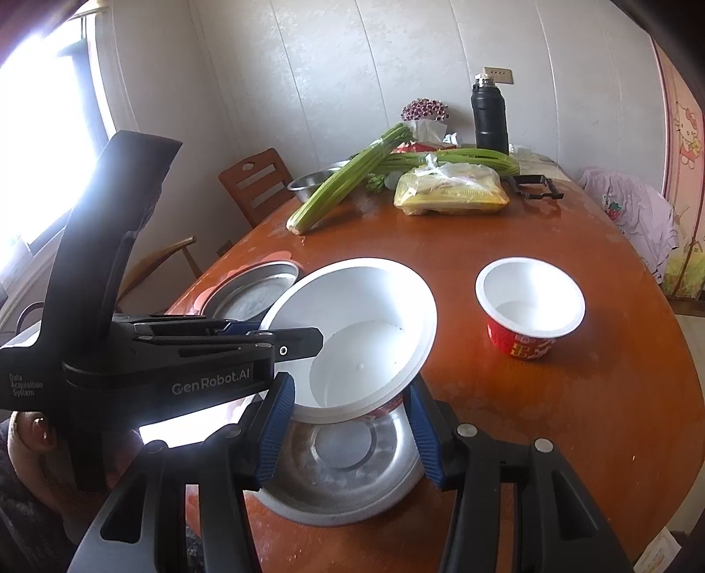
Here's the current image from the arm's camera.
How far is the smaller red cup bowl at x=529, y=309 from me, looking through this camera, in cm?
24.3 cm, roughly.
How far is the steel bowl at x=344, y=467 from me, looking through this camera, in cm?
18.3 cm, roughly.
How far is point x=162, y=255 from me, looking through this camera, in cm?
89.7 cm, roughly.
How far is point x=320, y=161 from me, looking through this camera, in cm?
122.9 cm, roughly.
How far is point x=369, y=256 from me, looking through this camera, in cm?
40.0 cm, roughly.
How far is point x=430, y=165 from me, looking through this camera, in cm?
46.1 cm, roughly.
